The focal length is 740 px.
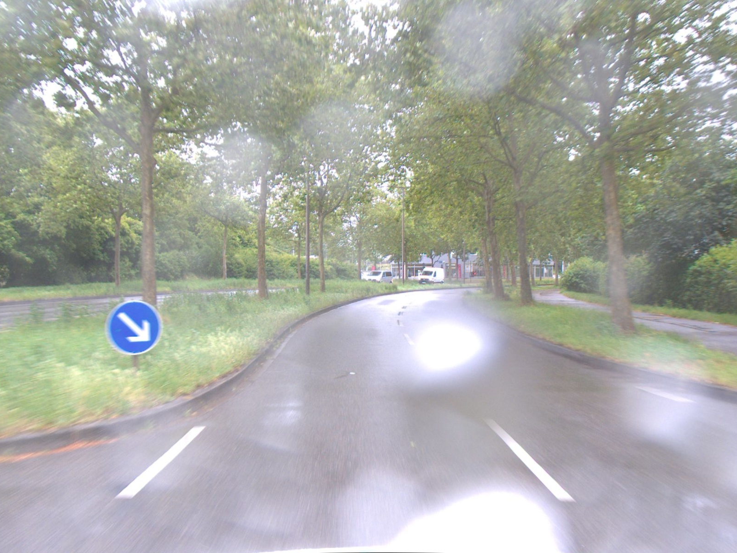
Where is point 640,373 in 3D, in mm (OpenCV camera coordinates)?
(4580, 1565, 12464)

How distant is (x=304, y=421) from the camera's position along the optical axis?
785cm

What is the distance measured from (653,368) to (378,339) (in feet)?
23.5

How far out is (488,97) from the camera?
17.6 meters

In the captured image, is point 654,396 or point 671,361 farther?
point 671,361

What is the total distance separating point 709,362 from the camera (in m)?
12.1

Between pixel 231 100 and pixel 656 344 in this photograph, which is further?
pixel 231 100

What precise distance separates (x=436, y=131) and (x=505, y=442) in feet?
69.4

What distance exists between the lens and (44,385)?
23.9 ft

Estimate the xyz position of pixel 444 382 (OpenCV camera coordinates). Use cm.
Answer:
(112, 149, 1094)

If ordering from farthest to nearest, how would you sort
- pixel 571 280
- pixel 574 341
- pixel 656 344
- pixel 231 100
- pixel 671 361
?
1. pixel 571 280
2. pixel 231 100
3. pixel 574 341
4. pixel 656 344
5. pixel 671 361

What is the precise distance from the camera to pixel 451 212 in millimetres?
54889

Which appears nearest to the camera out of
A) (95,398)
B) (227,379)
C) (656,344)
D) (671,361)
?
(95,398)

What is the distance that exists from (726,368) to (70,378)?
9.34 meters

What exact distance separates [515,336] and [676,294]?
2260 centimetres

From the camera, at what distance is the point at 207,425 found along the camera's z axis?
766 cm

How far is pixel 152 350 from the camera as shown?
28.5ft

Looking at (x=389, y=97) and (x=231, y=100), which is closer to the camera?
(x=389, y=97)

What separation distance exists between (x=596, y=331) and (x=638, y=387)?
6532 millimetres

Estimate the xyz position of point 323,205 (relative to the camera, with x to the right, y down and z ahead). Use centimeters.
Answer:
(-277, -416, 4549)

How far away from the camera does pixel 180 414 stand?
335 inches

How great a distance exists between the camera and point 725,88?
16.2m

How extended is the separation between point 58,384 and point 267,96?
12.3 meters
